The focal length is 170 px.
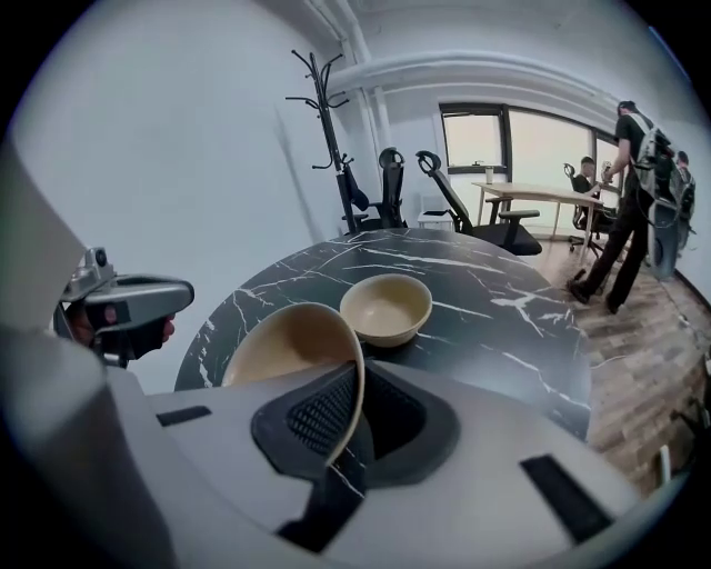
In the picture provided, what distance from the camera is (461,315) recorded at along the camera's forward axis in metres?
0.228

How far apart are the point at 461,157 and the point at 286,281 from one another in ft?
8.575

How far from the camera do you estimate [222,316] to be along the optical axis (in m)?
0.353

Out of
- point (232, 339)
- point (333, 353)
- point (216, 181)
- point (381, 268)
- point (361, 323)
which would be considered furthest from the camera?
point (216, 181)

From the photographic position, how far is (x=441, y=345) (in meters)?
0.197

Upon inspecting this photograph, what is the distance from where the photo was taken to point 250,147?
635 millimetres

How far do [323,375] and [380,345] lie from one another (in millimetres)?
126

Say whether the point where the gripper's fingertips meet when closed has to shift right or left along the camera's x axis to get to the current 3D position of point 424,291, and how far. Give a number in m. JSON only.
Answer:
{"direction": "right", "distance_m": 0.093}

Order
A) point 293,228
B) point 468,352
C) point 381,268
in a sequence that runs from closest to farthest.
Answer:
point 468,352, point 381,268, point 293,228

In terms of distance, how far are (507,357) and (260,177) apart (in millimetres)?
1119

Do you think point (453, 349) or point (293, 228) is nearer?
point (453, 349)

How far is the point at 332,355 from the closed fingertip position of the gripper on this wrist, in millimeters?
31

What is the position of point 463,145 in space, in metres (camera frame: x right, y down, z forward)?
(1.369, -1.779, 1.627)

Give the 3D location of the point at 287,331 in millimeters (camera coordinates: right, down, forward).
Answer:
(-64, 46, 136)

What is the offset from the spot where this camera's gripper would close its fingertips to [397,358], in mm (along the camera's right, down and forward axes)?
(54, 47, 90)

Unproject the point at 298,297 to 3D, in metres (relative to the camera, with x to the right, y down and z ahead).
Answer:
(-0.138, 0.039, 0.360)

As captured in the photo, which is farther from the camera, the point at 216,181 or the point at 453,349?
the point at 216,181

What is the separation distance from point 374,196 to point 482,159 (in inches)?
63.18

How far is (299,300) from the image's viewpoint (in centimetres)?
34.8

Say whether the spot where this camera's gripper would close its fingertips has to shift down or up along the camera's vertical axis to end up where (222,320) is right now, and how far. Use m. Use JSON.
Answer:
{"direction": "down", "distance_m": 0.048}

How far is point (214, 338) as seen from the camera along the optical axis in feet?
0.937

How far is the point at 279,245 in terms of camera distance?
2.938ft

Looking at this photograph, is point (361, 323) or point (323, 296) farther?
point (323, 296)

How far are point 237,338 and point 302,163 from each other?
1.218 meters

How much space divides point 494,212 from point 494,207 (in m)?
0.049

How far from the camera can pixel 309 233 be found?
1.148m

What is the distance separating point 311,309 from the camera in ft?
0.427
